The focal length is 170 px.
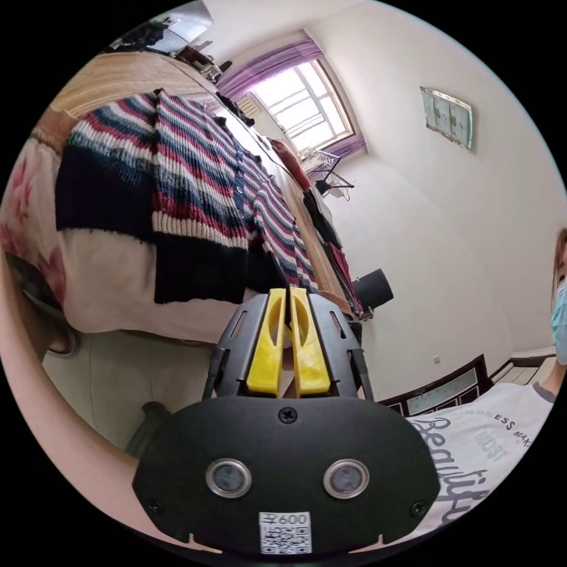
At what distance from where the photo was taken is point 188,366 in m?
0.83

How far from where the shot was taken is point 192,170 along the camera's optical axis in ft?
0.78

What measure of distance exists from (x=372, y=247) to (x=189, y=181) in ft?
14.52

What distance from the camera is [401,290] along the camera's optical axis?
11.041 feet

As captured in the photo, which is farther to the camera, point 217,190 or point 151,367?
point 151,367

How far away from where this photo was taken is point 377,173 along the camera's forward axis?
4.24 meters

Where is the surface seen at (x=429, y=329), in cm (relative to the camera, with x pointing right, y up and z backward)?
(322.6, -94.2, -285.3)

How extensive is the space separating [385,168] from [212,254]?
21.338 feet

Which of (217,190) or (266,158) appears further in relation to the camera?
(266,158)

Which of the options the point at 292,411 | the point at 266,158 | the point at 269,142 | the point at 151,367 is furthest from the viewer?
the point at 269,142

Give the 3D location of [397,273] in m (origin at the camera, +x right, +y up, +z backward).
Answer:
(2.652, 0.332, -3.462)

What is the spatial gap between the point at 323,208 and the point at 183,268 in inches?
50.56

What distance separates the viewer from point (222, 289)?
265 mm

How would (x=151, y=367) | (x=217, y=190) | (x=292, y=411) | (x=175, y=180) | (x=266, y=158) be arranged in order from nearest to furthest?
(x=292, y=411) → (x=175, y=180) → (x=217, y=190) → (x=151, y=367) → (x=266, y=158)

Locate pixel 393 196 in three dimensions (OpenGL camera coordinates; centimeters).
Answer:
(309.9, 263.0, -379.3)

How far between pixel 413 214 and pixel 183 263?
5.13 m

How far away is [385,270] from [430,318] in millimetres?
1573

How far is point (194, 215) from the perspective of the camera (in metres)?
0.20

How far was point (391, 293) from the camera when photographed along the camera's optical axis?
2.82m

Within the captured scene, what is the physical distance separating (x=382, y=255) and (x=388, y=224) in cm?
94.2

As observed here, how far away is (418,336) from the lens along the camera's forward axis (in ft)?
9.72

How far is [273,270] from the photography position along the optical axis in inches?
14.18

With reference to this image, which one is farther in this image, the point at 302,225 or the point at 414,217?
the point at 414,217
